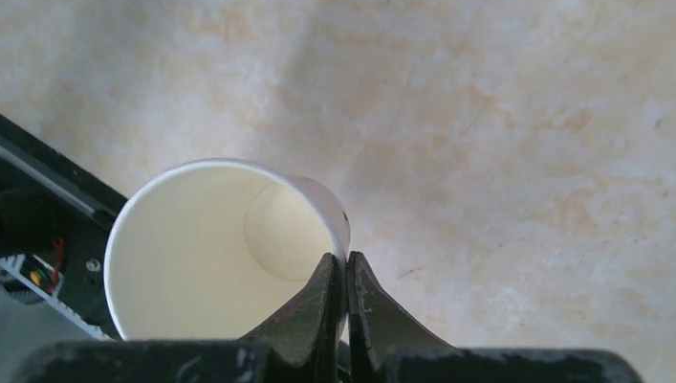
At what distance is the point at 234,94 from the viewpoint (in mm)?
408

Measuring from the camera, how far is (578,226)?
33.2 centimetres

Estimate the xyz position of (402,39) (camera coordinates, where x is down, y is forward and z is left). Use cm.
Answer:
(-13.2, 36.1, -5.6)

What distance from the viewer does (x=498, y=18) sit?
33.9 cm

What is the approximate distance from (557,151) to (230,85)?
0.993 feet

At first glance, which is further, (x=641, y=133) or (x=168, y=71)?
(x=168, y=71)

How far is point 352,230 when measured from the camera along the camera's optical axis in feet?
1.263

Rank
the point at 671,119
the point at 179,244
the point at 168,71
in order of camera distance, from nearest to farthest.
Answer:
the point at 179,244
the point at 671,119
the point at 168,71

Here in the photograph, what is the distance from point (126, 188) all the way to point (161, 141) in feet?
0.218

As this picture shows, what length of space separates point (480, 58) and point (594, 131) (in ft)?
0.360

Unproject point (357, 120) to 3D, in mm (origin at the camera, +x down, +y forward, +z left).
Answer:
(-64, 377, -18)

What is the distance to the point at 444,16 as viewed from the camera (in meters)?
0.351

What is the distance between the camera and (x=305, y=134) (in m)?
0.391

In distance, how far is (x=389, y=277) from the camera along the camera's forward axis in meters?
0.378

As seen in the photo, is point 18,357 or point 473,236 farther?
point 18,357

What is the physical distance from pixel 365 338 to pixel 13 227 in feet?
1.533

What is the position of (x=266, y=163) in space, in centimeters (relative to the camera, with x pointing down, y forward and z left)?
(-2.7, 40.4, 6.9)

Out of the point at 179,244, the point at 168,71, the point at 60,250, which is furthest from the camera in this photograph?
the point at 60,250

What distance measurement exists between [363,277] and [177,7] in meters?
0.400

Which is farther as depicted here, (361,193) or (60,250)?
(60,250)

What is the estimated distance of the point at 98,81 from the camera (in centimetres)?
44.8

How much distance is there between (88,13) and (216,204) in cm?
37.6

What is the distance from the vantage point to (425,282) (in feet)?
1.214
